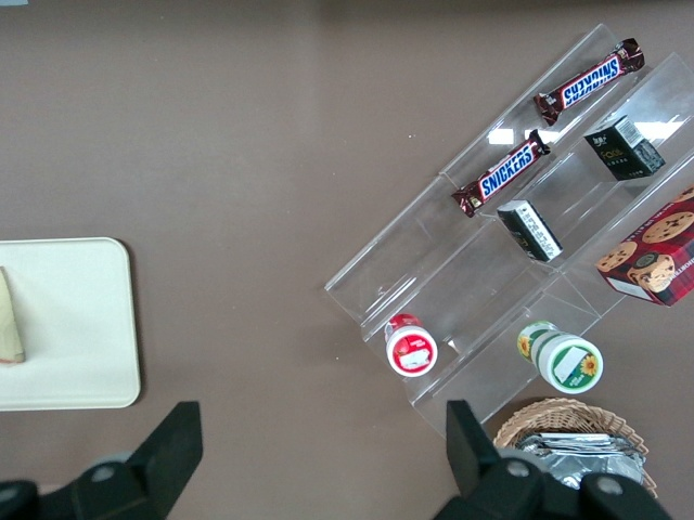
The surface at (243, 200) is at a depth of 614 millimeters.
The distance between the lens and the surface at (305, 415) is 646 millimeters.
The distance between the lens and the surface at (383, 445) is 649 millimeters.
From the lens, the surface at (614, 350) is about 627 millimeters away.
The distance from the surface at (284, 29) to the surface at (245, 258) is 320 millimeters.
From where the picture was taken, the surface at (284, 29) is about 589 millimeters away.
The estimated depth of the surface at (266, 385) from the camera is 642 millimeters.
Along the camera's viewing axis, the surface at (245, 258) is 623 millimeters out.
